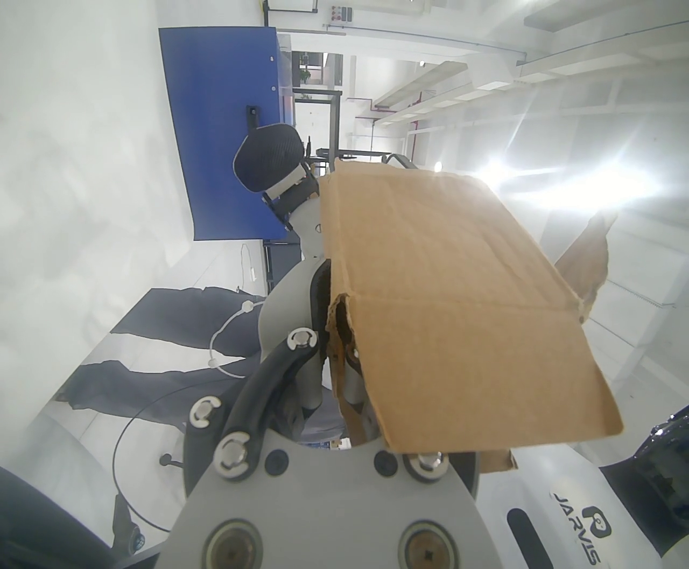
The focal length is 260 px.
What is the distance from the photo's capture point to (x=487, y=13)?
3.951 m

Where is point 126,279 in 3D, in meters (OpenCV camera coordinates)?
(-0.257, -0.005, 0.307)

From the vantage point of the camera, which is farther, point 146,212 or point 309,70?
point 309,70

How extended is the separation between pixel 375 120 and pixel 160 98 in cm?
783.9

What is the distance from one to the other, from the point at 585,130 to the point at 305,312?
5.673 m

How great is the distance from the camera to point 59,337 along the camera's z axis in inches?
8.38

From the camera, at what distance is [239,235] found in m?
0.585

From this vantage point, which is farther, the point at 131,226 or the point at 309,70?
the point at 309,70

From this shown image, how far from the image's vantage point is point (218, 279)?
244.1cm

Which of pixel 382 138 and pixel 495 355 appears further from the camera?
pixel 382 138

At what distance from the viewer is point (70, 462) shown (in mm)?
476

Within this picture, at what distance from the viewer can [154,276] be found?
1.209 feet

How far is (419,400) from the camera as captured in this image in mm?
68

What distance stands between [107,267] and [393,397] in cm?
34.5

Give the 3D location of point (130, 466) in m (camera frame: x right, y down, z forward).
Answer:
(-0.970, 0.864, 1.140)

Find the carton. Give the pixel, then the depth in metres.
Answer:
[457,302], 0.086 metres

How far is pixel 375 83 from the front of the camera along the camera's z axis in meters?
6.201

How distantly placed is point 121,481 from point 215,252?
1817 millimetres
